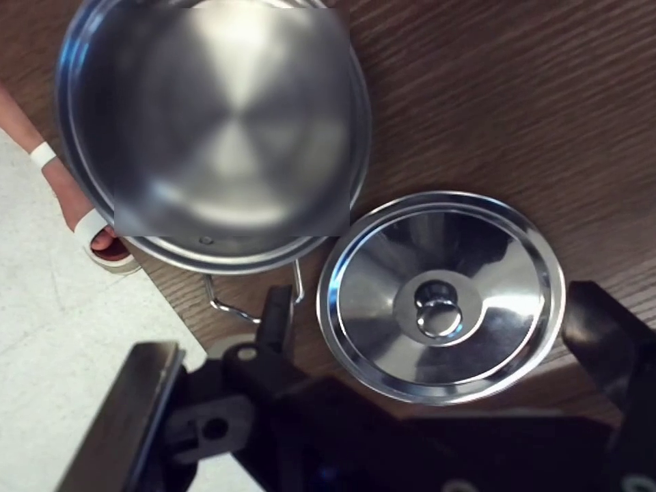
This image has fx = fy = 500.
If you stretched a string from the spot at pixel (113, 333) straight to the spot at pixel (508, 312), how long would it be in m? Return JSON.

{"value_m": 1.063}

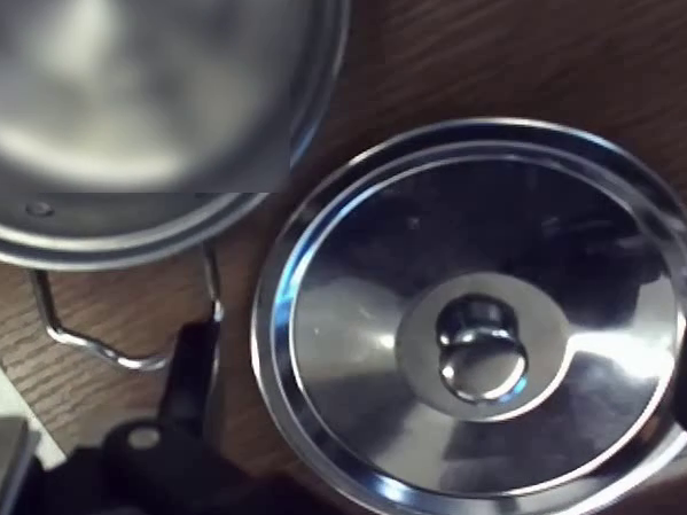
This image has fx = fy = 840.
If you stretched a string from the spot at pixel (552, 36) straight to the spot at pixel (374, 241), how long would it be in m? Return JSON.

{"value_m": 0.051}

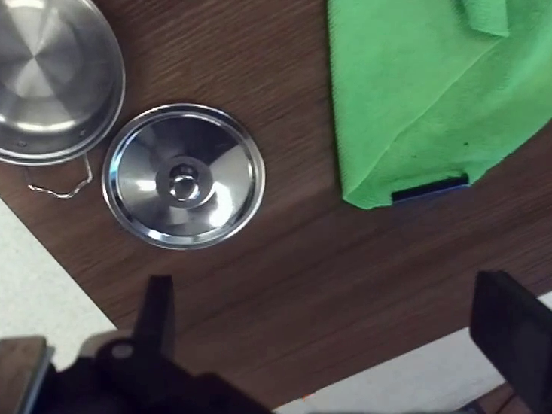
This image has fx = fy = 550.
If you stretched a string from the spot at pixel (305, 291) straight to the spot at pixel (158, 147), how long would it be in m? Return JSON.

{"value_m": 0.145}

